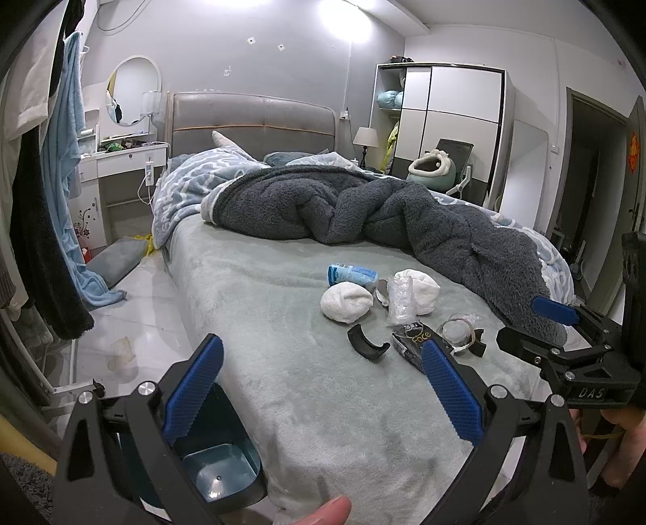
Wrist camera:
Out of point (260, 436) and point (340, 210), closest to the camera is point (260, 436).
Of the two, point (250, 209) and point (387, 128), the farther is point (387, 128).
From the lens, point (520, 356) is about 113 mm away.
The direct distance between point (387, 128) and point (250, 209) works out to 2761 mm.
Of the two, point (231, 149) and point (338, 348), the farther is point (231, 149).
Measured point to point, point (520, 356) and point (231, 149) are 1456 mm apart.
